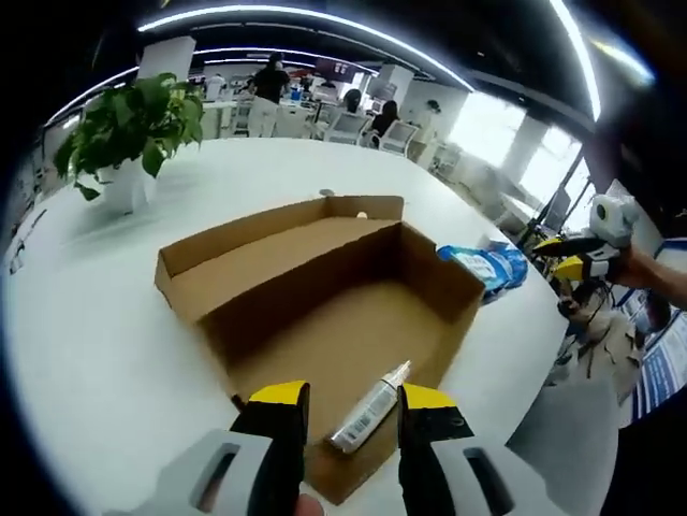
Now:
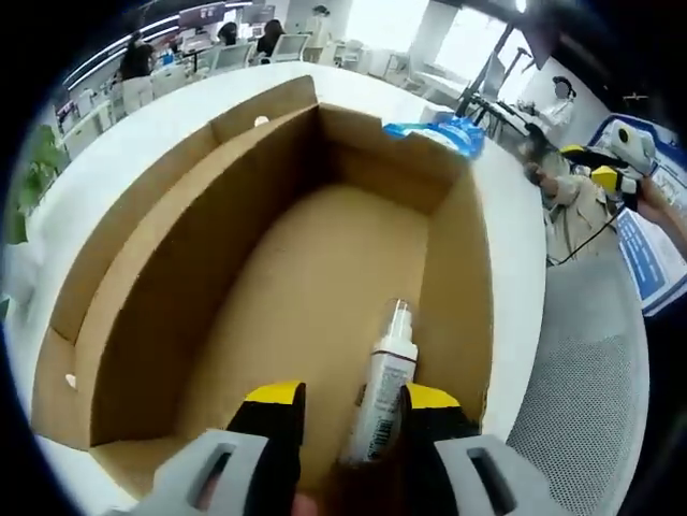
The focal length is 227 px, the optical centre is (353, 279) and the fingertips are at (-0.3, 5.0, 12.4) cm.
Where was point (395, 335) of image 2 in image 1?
[394, 376]
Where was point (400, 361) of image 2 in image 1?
[392, 390]
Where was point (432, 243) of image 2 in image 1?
[443, 340]
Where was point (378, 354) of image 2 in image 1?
[380, 381]
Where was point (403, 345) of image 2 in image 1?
[397, 382]
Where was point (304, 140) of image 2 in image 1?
[385, 241]
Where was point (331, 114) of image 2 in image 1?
[406, 231]
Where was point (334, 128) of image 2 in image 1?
[406, 240]
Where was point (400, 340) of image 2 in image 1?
[397, 379]
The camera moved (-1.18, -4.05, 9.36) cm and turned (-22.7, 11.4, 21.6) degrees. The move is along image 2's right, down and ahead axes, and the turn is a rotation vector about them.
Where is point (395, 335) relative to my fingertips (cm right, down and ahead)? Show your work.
Match in image 1: (394, 376)
Lens distortion: too large to triangulate
Estimated depth: about 14.2 cm
Right of the camera: about 2.7 cm
Down from the camera: about 3.7 cm
Offset = (right, down, depth) - fingertips = (2.7, 3.7, 14.2) - (-0.3, 5.0, 12.4) = (3.0, -1.3, 1.8) cm
Between the fingers? no
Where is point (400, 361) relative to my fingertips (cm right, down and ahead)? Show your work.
Match in image 1: (392, 390)
Lens distortion: too large to triangulate
Estimated depth: about 13.1 cm
Right of the camera: about 2.9 cm
Down from the camera: about 5.1 cm
Offset = (right, down, depth) - fingertips = (2.9, 5.1, 13.1) - (-0.3, 5.0, 12.4) = (3.2, 0.1, 0.7) cm
Between the fingers? maybe
